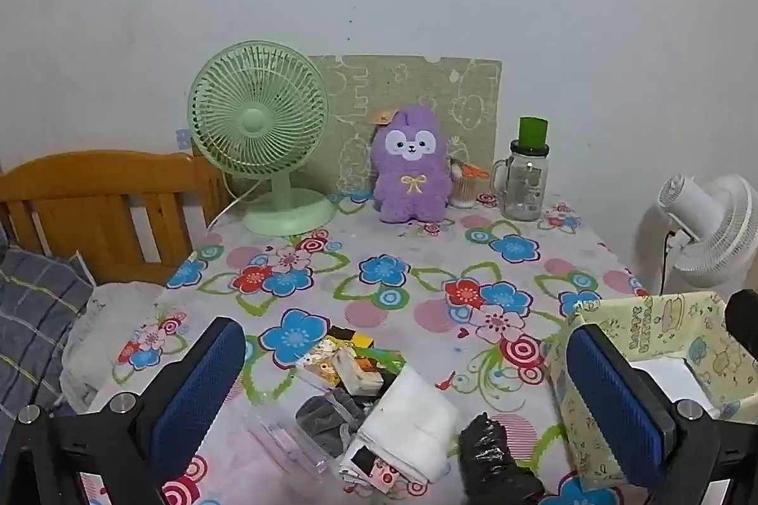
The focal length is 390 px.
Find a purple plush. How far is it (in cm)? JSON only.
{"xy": [408, 149], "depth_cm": 68.5}
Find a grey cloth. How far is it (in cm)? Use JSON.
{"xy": [320, 416], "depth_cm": 29.0}
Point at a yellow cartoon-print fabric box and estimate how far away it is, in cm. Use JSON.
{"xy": [685, 326], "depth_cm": 33.4}
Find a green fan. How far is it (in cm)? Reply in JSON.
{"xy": [257, 98], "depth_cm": 50.3}
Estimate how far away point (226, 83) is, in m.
0.491
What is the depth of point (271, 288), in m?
0.506
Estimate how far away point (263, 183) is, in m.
0.792
